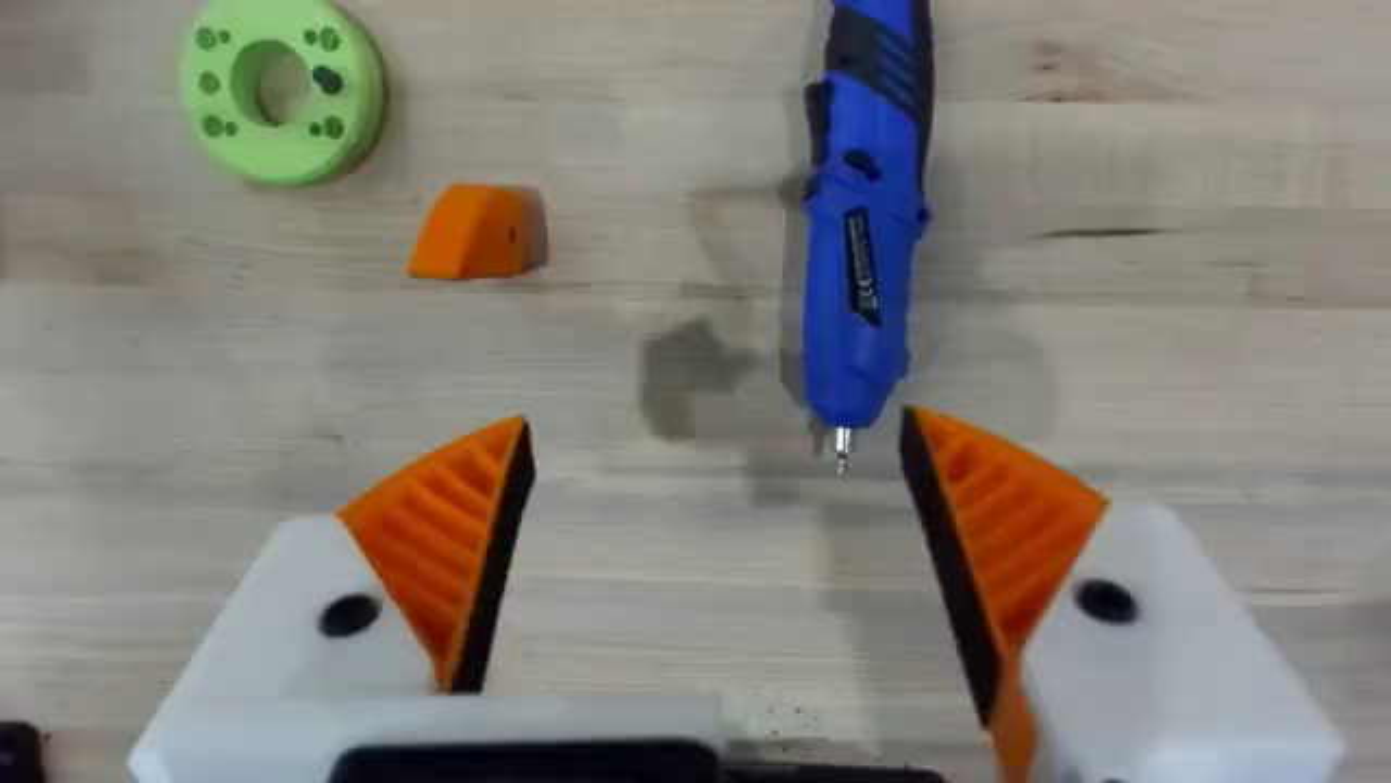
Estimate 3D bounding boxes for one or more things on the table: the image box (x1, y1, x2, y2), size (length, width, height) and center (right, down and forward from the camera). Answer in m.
orange plastic piece: [409, 185, 532, 281]; [0.037, 0.029, 0.089]; [-0.089, -0.068, 0.340] m

